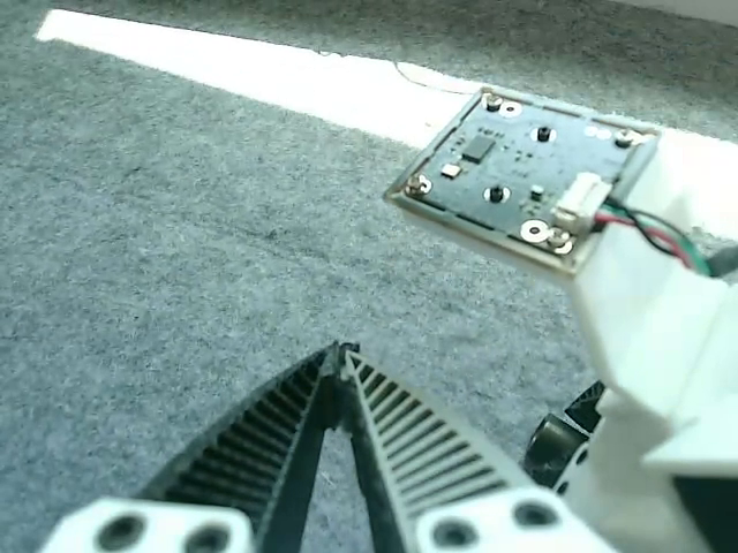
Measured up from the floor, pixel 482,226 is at 5.1 inches.
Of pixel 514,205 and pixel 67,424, pixel 67,424 is lower.
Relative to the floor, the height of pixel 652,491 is 3.6 inches.
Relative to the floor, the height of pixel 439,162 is 5.1 inches.
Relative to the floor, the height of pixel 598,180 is 5.3 inches.
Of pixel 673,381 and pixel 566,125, pixel 566,125 is higher.
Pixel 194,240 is 0.0 inches above the floor.
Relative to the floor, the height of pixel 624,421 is 3.5 inches.
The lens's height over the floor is 8.0 inches.
